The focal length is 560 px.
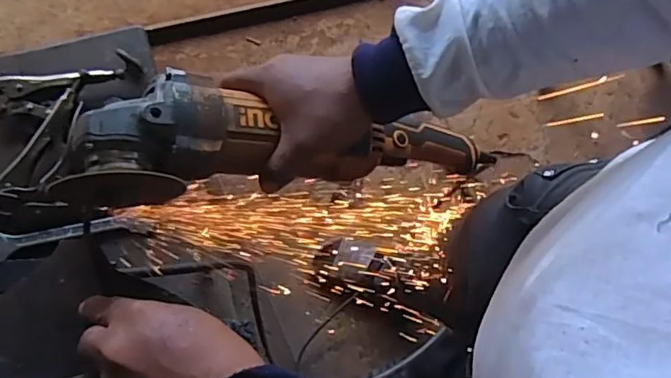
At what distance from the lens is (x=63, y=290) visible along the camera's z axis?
394mm

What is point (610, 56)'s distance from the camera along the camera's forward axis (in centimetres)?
35.3

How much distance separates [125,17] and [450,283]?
42.58 inches

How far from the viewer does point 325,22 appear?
1.351 meters

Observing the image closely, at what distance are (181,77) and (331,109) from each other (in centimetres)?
10.7

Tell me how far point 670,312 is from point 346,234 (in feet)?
1.525

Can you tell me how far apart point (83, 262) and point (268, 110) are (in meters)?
0.174

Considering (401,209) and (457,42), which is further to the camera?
(401,209)

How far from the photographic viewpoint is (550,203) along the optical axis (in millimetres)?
463

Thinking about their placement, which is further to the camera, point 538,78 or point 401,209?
point 401,209

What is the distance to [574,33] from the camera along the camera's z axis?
34.8 cm

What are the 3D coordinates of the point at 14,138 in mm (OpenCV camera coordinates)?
(-411, -64, 708)

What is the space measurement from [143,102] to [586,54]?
289mm

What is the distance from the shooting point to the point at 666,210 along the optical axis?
263 millimetres

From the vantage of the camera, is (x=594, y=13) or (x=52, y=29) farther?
(x=52, y=29)

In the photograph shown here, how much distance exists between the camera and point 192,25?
4.287ft

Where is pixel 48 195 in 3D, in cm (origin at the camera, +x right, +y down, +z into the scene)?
(-36.0, 0.8, 69.5)

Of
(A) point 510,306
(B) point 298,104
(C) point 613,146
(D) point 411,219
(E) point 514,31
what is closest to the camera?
(A) point 510,306

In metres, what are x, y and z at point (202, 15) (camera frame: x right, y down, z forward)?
(-0.315, -0.408, 1.319)

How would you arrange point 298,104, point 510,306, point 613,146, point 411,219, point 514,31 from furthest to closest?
point 613,146 > point 411,219 > point 298,104 > point 514,31 > point 510,306

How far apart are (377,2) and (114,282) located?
1.116 metres

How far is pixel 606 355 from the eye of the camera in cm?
24.6

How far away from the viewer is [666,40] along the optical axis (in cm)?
33.8
